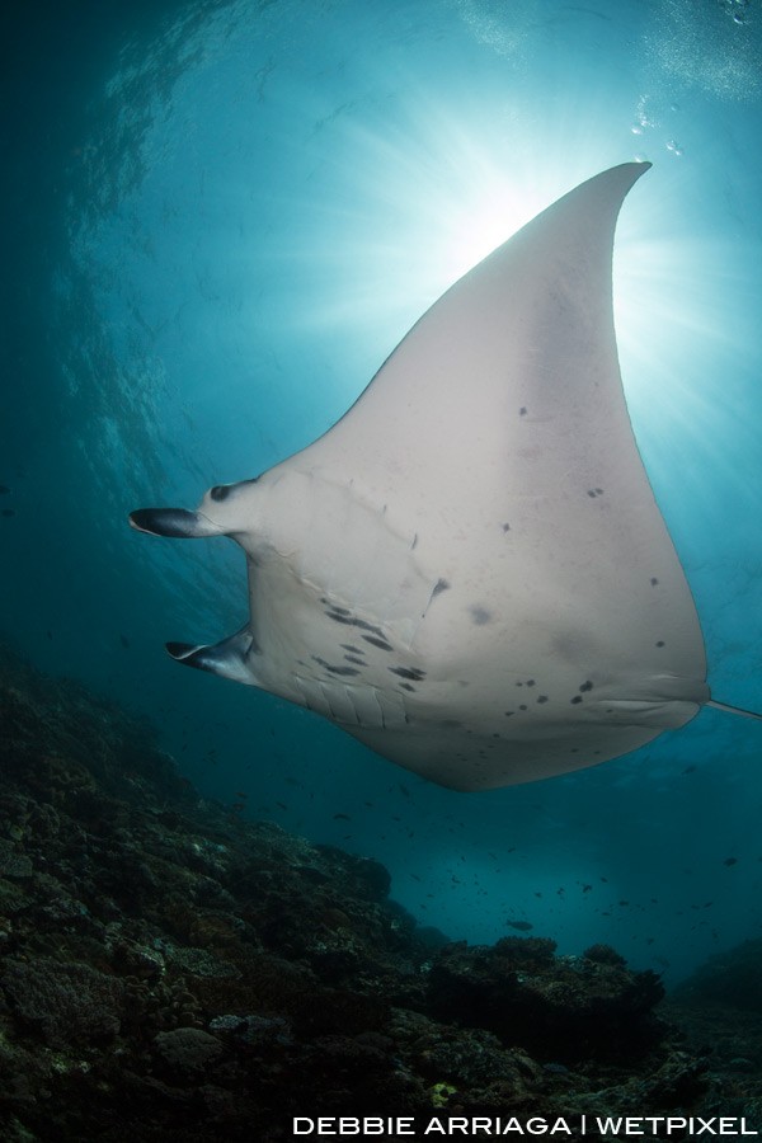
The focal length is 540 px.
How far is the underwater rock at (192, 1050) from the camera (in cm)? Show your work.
Edges: (154, 1047), (223, 1047)
Physical span ≈ 30.0 cm
Span in the image = 223 − 154 = 69 px
Depth = focal length × physical span / span in the image = 540 × 30.0 / 69 = 234.8 cm
